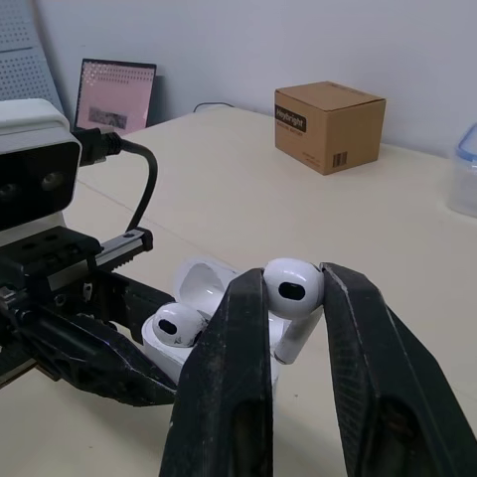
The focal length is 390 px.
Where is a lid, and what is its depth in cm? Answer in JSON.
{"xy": [327, 96], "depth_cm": 56.3}
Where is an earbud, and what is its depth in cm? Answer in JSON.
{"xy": [179, 325], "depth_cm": 13.3}
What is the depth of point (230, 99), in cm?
85.0
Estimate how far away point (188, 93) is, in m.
0.916
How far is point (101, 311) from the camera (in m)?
0.191
